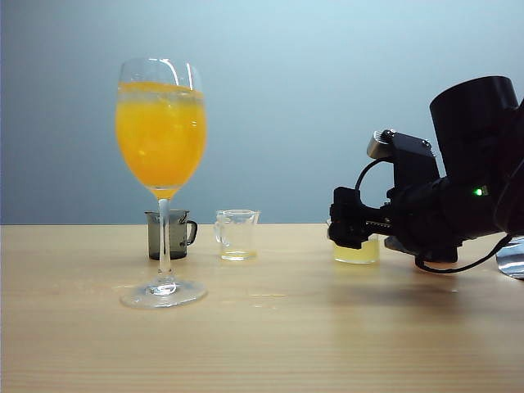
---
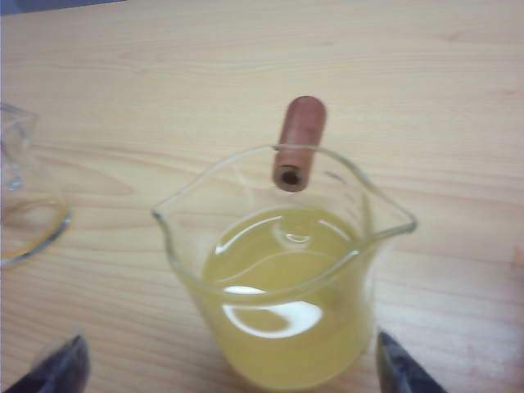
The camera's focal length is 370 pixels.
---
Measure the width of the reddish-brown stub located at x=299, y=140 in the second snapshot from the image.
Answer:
about 1.5 centimeters
